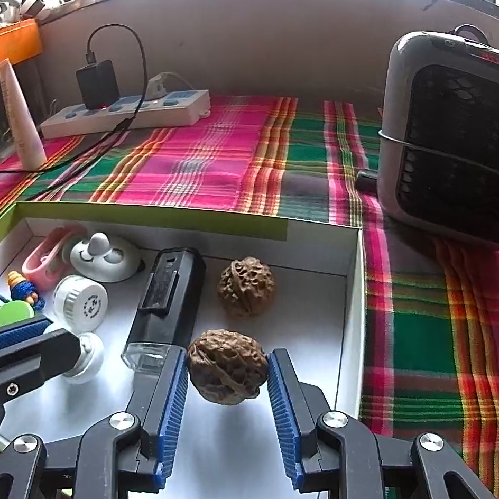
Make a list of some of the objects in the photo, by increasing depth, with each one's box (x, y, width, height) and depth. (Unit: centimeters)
white plastic toy: [69, 233, 73, 50]; 17.3 cm
white power strip: [41, 90, 169, 48]; 33.7 cm
black power adapter: [76, 52, 44, 58]; 36.0 cm

